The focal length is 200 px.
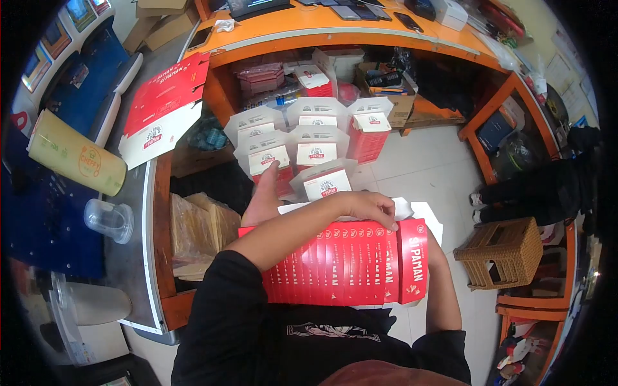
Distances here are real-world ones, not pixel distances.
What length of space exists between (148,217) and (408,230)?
0.526m

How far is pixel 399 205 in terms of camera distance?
0.475 metres

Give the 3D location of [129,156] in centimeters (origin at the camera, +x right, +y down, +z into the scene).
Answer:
(-45.3, -9.1, 35.8)

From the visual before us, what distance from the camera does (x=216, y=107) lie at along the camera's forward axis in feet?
2.299

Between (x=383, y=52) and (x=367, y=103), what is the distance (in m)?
0.769

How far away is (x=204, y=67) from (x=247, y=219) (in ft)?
1.502

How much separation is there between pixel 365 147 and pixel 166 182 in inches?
35.35

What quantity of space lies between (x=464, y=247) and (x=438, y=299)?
976 mm

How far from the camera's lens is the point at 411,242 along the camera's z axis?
34.2 cm

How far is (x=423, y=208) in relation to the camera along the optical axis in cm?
44.4

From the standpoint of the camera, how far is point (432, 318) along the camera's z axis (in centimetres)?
32.7

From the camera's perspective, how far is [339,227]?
392 mm

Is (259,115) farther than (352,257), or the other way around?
(259,115)

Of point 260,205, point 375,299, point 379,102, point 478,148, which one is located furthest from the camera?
point 478,148

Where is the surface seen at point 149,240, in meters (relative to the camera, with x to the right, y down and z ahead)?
(-0.313, 0.099, 0.301)

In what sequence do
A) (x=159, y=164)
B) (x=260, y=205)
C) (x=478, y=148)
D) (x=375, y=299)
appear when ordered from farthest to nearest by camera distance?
(x=478, y=148)
(x=260, y=205)
(x=159, y=164)
(x=375, y=299)

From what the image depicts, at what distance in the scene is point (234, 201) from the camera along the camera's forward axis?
3.868ft

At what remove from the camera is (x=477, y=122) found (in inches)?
40.54

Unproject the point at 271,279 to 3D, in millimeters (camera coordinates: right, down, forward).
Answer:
(-71, 191, 397)

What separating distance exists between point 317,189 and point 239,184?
0.567 metres

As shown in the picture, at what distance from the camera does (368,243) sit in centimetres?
37.1

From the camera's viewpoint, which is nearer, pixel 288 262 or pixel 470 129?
pixel 288 262
